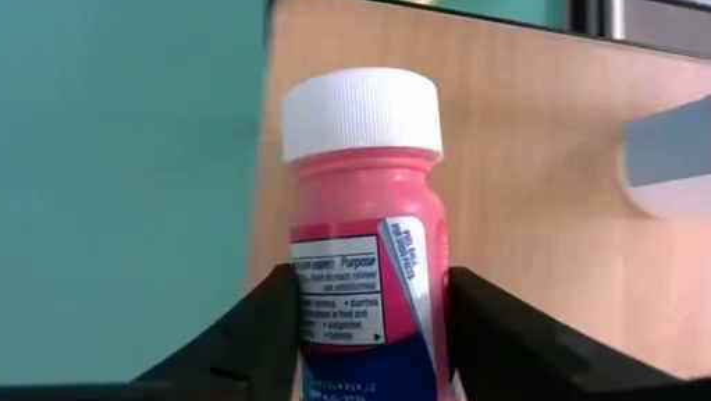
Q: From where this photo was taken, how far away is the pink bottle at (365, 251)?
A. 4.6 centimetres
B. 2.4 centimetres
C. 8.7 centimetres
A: C. 8.7 centimetres
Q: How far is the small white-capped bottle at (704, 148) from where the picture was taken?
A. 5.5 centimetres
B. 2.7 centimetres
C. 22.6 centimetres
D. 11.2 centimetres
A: D. 11.2 centimetres
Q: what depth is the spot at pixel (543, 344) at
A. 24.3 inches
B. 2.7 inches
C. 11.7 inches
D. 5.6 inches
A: B. 2.7 inches
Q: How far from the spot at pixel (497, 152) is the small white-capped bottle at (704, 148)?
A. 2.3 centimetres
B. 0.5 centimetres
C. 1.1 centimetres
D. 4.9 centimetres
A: D. 4.9 centimetres
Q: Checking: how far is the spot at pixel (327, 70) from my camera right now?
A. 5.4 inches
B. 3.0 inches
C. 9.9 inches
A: A. 5.4 inches
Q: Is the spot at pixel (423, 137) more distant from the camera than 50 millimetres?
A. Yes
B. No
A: A. Yes
